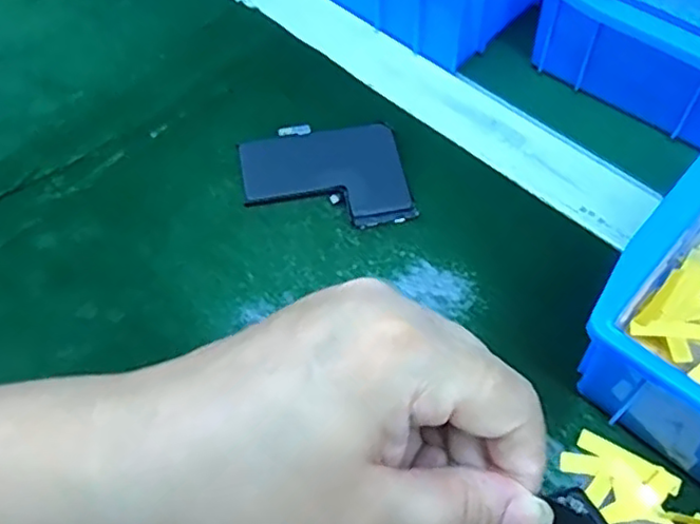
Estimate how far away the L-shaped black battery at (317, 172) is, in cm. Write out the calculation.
Edge pixels: (243, 189), (404, 171)
Real size ~ 7.8 cm
Apparent size = sqrt((404 - 243)**2 + (189 - 171)**2) = 162 px
Focal length ~ 670 px
Depth = focal length * real size / apparent size = 670 * 7.8 / 162 = 32.3 cm
